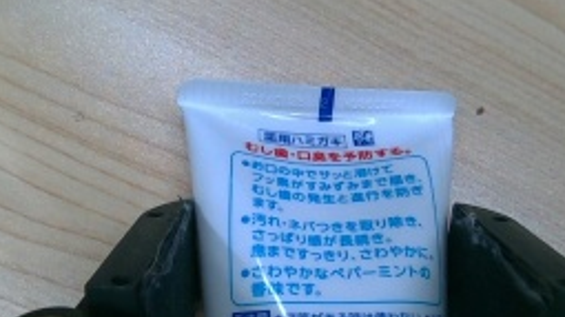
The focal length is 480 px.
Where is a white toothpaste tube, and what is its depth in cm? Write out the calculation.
Position in the image: (324, 289)
Opposite edges: (202, 283), (446, 283)
Size in the image = 446 - 202 = 244 px
True size ≈ 4.2 cm
Distance = focal length * true size / size in the image = 480 * 4.2 / 244 = 8.3 cm
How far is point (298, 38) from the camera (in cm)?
11.7
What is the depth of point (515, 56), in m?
0.12
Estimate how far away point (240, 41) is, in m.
0.12
